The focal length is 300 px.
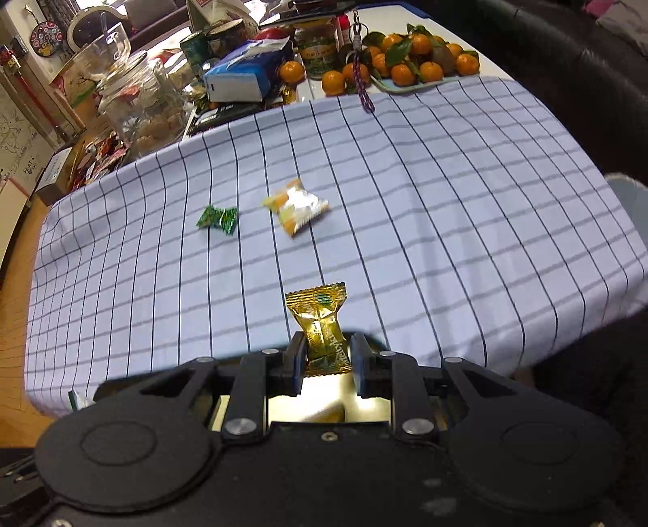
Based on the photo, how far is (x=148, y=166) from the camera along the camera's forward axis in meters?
0.394

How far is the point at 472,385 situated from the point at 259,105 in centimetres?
48.3

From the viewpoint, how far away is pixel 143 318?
31.3 cm

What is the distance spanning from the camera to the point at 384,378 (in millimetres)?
89

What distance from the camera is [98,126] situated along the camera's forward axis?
1.741 feet

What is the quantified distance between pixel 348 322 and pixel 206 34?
0.638 metres

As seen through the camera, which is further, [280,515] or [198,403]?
[198,403]

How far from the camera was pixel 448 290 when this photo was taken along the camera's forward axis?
0.261m

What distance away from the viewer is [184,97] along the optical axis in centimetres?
48.5

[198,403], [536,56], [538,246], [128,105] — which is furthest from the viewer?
[536,56]

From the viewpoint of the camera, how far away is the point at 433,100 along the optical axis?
39.5 cm

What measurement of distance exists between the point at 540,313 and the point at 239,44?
2.248 ft

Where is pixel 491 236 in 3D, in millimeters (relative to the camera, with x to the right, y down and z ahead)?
(163, -32, 278)

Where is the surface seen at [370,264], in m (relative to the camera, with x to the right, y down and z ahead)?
(0.037, -0.003, 0.290)

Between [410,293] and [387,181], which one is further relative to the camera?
[387,181]

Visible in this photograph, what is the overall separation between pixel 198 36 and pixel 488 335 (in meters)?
0.710

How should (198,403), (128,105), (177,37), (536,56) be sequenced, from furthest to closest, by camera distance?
(177,37), (536,56), (128,105), (198,403)

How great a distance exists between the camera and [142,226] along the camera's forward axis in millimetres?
390

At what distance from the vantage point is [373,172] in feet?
1.129

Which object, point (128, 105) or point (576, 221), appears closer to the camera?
point (576, 221)

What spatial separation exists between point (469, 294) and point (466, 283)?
0.011m

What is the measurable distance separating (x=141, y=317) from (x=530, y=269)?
0.439m

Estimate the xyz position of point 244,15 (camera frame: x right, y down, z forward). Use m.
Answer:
(-0.203, -0.582, 0.496)
